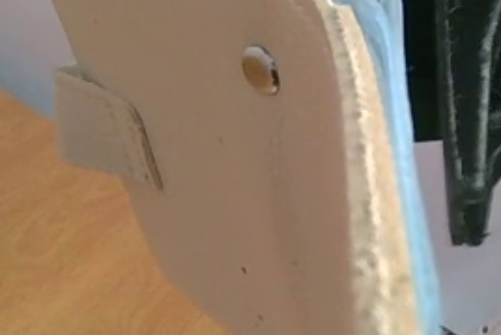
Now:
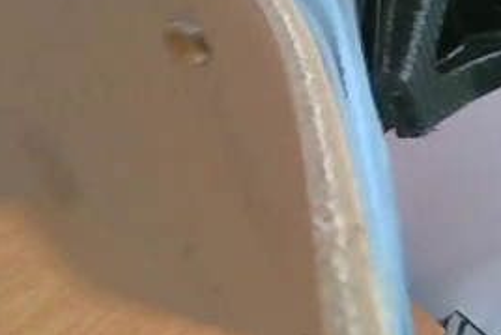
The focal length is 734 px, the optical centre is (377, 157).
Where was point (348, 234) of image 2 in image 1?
moved
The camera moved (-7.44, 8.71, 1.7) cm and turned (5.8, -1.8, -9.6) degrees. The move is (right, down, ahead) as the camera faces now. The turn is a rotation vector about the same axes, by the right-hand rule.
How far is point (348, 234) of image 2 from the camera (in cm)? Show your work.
In image 1: it moved, so can't triangulate
Depth by eye ≈ 7.5 cm
